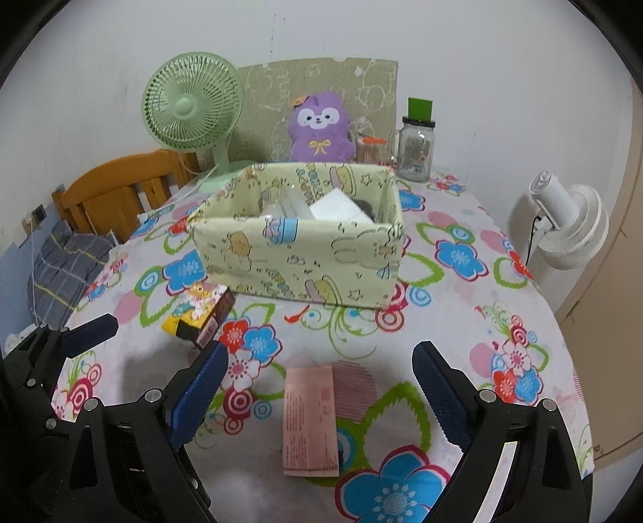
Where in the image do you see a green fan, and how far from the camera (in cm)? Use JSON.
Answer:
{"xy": [193, 105], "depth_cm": 32.4}

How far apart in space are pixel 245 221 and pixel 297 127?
39.3cm

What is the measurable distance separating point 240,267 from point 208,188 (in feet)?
1.239

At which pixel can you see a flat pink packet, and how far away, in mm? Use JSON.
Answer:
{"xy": [310, 419], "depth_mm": 161}

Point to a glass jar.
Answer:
(418,149)

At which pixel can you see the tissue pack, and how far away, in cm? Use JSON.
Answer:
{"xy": [201, 314], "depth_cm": 22.0}

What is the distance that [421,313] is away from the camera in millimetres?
236

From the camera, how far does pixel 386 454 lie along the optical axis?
0.143m

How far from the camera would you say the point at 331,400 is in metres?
0.173

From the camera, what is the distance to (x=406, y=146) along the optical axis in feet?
1.451

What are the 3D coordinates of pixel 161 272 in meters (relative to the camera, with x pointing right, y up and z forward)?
(-0.226, 0.004, 0.303)

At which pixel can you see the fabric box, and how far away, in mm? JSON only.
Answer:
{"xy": [297, 258], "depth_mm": 207}

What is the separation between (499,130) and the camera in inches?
18.13

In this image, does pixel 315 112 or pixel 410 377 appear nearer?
pixel 410 377

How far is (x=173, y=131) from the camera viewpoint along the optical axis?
35.3 cm

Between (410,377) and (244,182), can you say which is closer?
(410,377)

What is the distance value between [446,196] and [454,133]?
242mm

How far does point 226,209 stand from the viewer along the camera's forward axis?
261 millimetres

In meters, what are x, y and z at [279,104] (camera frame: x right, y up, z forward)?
(-0.100, 0.428, 0.509)

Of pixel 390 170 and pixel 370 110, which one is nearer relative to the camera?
pixel 390 170

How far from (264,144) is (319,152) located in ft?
0.696

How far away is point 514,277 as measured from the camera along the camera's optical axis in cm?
26.3

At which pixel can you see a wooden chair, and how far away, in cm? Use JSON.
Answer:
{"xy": [117, 193], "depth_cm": 64.9}
